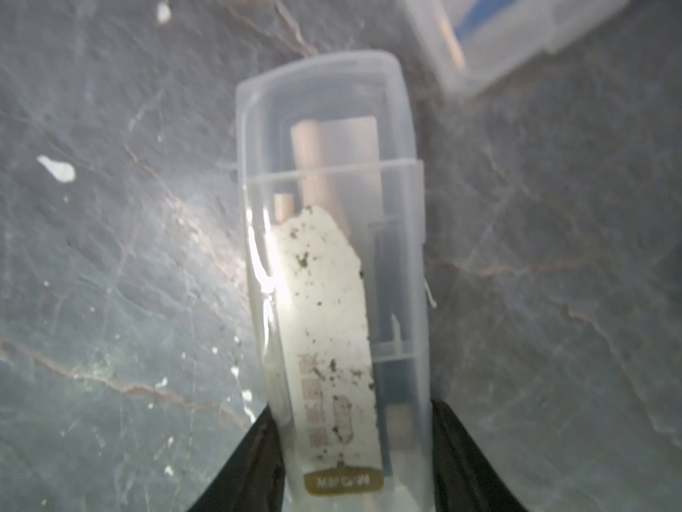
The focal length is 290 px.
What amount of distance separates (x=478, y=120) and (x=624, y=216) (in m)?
0.05

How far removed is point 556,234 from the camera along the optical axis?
80 mm

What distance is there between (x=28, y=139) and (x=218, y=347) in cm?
8.1

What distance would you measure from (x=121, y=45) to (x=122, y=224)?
47 mm

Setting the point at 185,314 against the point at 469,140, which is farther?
the point at 185,314

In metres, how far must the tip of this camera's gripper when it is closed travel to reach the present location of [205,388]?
0.05

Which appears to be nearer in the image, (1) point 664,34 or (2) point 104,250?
(1) point 664,34

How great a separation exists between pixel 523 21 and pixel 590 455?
127 mm

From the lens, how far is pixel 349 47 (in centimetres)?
7.6

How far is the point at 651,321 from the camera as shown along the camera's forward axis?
82 millimetres

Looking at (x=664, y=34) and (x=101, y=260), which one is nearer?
(x=664, y=34)

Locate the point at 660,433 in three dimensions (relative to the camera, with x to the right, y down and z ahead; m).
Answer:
(0.105, 0.054, 0.089)

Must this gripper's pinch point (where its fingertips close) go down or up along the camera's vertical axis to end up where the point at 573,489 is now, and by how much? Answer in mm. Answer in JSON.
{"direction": "down", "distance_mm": 26}

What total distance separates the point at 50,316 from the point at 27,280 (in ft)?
0.04

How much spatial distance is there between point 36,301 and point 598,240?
0.590 feet

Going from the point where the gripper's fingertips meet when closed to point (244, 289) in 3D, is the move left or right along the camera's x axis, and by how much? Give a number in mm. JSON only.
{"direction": "left", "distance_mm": 36}

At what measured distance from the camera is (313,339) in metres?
0.07

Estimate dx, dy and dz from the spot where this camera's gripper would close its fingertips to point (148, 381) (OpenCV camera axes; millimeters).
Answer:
(-73, -9, 9)

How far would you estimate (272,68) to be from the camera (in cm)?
7.9

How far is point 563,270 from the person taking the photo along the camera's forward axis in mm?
82

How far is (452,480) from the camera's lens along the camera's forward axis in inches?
2.86

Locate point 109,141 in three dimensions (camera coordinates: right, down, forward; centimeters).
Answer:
(-6.8, -3.2, 8.8)

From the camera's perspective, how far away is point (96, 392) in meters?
0.11

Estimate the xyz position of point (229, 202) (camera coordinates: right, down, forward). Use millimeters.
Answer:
(-33, -15, 88)

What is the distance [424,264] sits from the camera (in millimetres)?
85
